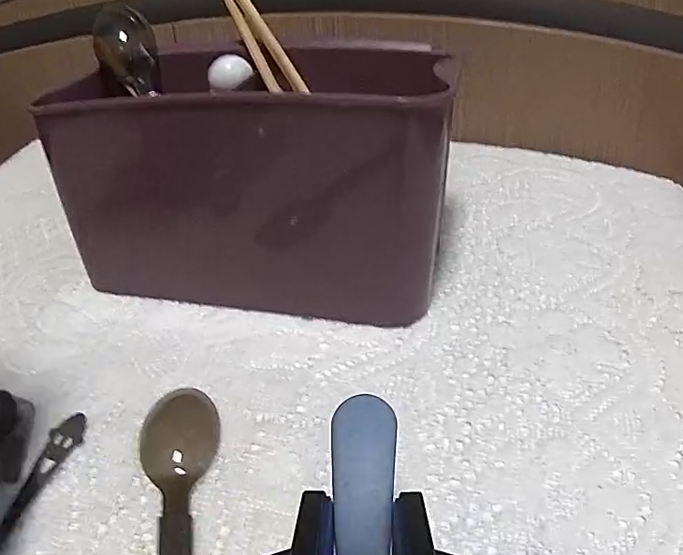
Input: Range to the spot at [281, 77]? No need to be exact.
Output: Close to 26 cm.
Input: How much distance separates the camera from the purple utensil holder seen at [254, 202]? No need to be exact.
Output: Its depth is about 23 cm.
